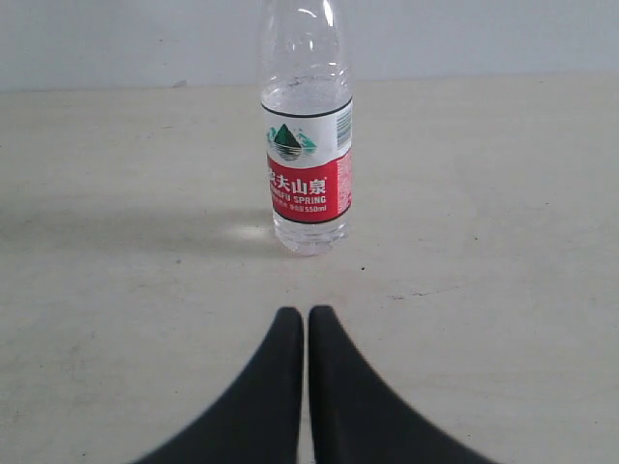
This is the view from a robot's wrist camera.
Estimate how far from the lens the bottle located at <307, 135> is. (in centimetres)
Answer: around 32.4 cm
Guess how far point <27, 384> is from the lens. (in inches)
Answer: around 12.0 in
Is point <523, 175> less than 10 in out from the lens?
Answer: no
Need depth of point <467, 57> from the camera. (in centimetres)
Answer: around 63.5 cm
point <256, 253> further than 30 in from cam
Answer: no
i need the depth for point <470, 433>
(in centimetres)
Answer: around 26.6 cm
